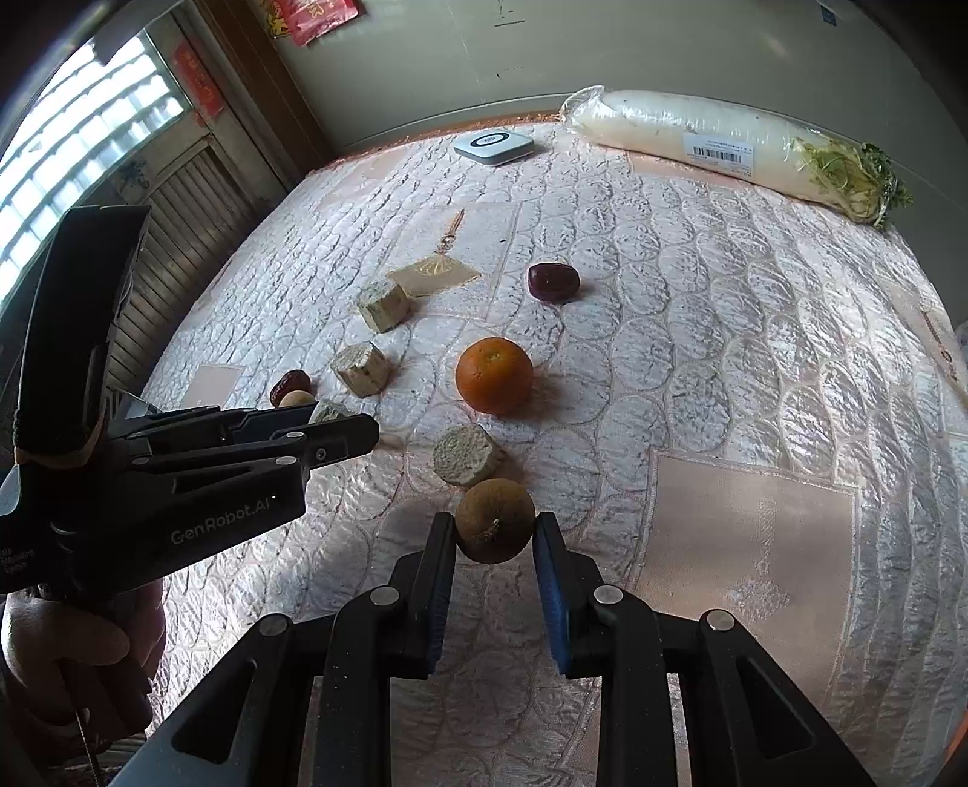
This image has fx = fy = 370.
### Edge to edge, how wide is the brown round fruit in inches? Tell me briefly.
I'd put it at 1.0 in.

